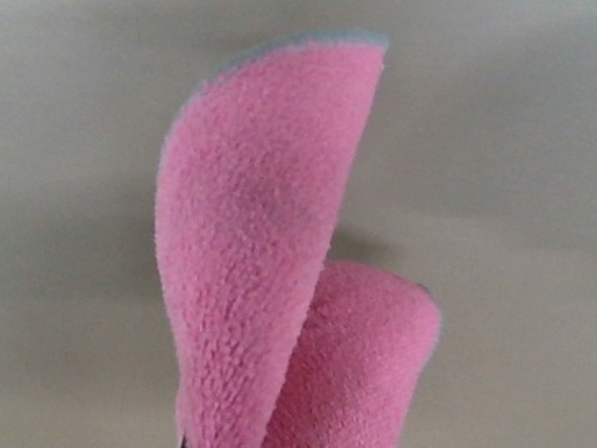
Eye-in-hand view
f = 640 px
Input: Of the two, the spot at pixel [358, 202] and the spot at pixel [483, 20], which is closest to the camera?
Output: the spot at pixel [483, 20]
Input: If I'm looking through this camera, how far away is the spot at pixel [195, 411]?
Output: 13.7 centimeters
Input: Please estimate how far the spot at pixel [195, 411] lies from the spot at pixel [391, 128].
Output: 23.0 centimeters
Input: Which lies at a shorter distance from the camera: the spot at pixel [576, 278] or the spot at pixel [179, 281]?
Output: the spot at pixel [179, 281]
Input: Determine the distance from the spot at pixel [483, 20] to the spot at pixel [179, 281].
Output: 22.6 centimeters
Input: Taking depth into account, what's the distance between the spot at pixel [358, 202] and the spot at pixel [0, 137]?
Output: 21.6 centimeters
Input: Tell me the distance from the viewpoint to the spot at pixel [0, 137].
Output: 37.0 centimeters
